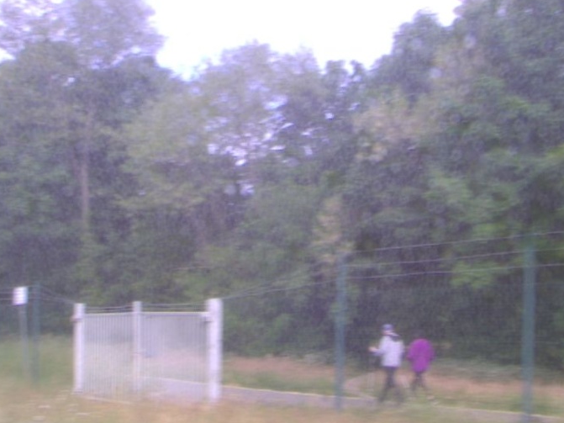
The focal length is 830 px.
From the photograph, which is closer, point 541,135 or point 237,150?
point 541,135

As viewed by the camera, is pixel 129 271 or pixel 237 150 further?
pixel 129 271

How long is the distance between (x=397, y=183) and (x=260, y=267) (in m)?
7.41

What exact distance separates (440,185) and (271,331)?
10.5 meters

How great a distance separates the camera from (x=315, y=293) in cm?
2882

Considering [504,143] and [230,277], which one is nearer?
[504,143]

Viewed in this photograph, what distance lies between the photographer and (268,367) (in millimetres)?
23491

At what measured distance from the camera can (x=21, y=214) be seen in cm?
4311

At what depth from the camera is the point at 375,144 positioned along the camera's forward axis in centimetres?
2493

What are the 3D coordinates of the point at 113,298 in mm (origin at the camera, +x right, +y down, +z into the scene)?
(-9032, 4468, 44337)

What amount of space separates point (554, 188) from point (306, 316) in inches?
440

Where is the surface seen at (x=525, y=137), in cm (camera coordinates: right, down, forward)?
(606, -175, 2073)

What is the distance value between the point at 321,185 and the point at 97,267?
1996cm

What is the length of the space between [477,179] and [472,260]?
2.01m

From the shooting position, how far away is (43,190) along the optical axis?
43768mm

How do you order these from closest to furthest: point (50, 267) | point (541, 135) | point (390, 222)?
point (541, 135), point (390, 222), point (50, 267)

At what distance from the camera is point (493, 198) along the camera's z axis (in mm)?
20651

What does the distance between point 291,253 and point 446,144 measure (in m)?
8.59

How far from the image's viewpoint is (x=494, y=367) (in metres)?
24.1

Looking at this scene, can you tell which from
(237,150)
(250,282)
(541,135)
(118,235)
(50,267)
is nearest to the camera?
(541,135)

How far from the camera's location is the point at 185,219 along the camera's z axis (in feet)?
125

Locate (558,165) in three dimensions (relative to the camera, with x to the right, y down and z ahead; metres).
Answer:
(6.42, -1.02, 19.27)

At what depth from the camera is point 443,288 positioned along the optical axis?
2526cm
